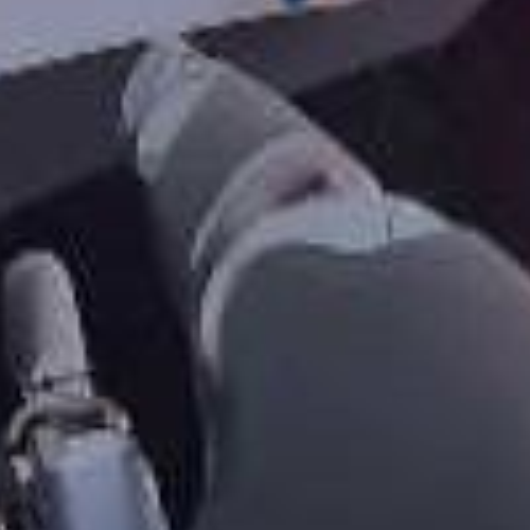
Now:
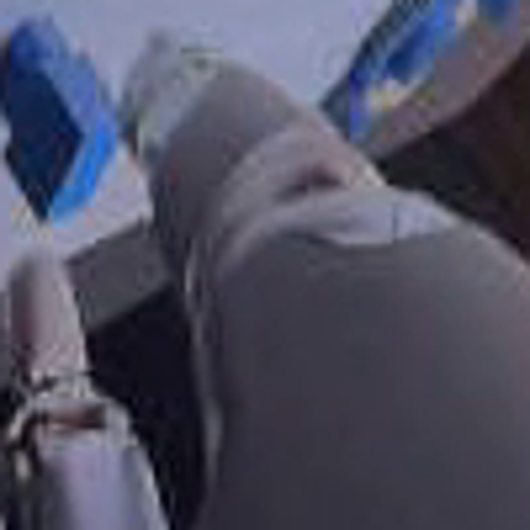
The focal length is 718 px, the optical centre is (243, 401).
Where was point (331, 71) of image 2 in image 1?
out of view
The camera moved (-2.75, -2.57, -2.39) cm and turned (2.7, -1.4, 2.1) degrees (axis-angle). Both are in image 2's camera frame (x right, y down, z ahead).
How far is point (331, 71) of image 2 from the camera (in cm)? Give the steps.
Same point in image 1: out of view, so can't triangulate
Estimated depth ≈ 28.5 cm
